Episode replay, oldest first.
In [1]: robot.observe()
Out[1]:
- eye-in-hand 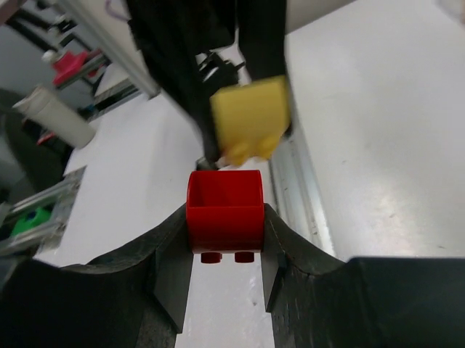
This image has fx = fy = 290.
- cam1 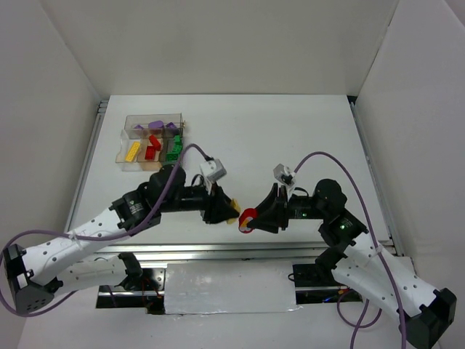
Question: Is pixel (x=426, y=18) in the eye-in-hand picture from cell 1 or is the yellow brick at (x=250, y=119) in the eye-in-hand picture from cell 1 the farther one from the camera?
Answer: pixel (x=426, y=18) in the eye-in-hand picture from cell 1

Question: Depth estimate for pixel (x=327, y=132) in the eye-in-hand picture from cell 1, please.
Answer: 46 cm

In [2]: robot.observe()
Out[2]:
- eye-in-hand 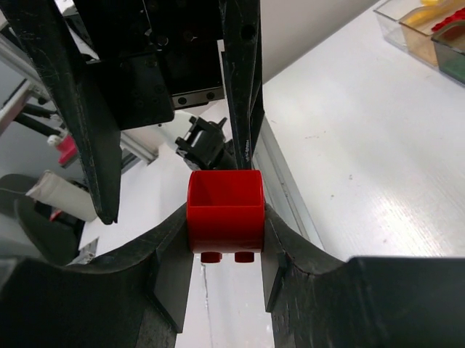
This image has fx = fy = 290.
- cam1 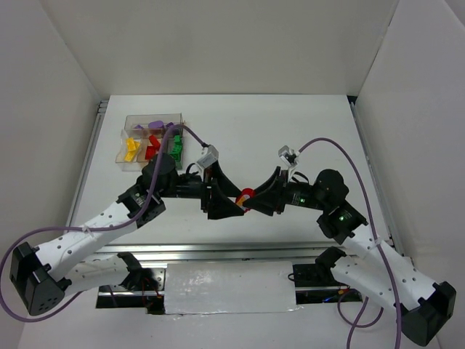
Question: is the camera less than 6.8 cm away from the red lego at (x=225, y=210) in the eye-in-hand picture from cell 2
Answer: nope

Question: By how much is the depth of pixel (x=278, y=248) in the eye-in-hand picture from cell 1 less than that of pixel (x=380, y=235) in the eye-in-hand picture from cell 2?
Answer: 29 cm

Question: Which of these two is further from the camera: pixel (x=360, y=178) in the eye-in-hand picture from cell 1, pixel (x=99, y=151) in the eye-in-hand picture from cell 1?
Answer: pixel (x=99, y=151) in the eye-in-hand picture from cell 1

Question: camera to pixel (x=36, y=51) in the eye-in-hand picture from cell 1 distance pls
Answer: 222 cm

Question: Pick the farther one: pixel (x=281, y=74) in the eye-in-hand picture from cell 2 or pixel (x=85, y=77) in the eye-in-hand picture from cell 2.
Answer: pixel (x=281, y=74) in the eye-in-hand picture from cell 2

